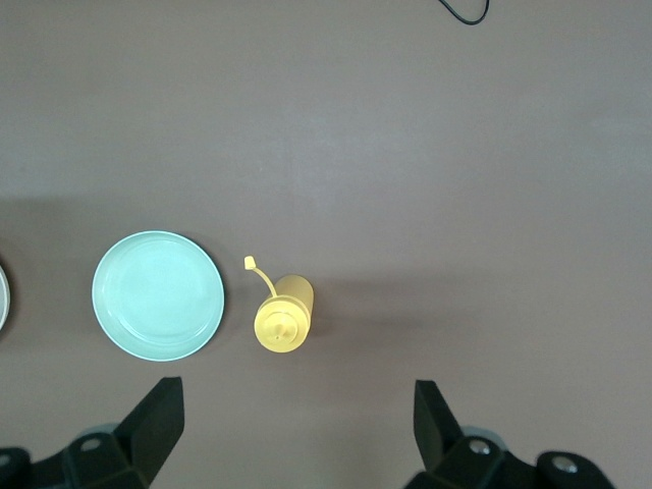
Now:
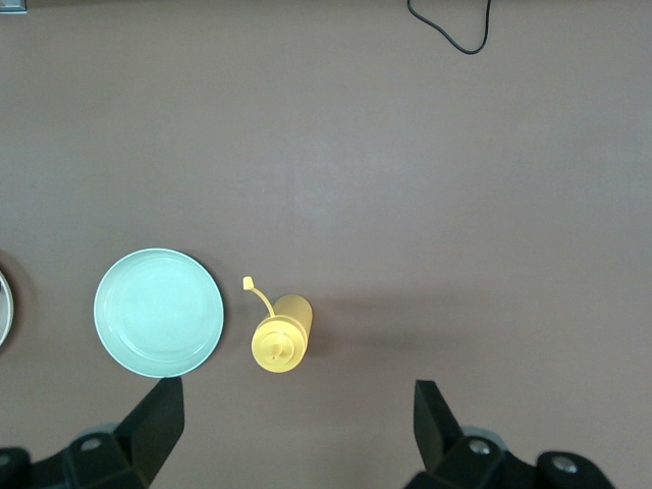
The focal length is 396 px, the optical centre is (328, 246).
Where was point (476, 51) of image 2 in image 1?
[477, 21]
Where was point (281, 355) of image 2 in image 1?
[285, 334]
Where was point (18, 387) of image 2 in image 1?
[19, 373]
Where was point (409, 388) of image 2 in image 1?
[411, 366]
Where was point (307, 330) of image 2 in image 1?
[309, 310]
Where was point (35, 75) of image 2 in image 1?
[19, 52]
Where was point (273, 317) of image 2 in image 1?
[275, 297]
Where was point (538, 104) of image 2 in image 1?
[541, 76]
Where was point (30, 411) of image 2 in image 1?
[32, 396]
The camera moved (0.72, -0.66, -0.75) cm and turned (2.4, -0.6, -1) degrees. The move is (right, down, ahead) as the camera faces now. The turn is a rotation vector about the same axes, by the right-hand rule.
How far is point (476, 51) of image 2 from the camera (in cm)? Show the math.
Match in image 1: (477, 21)
Lens distortion: small
With the camera's turn undone = (477, 21) rotated by (-2.4, 0.6, 1) degrees = (482, 44)
Parallax in y = 44 - 51 = -7 px, too small to triangulate
Depth ≈ 58.5 cm
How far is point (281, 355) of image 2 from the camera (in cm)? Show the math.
Match in image 1: (285, 334)
Lens distortion: small
With the camera's turn undone = (285, 334) rotated by (-2.4, 0.6, 1) degrees = (287, 351)
Parallax in x = 287 - 281 = 6 px, too small to triangulate
Depth ≈ 44.3 cm
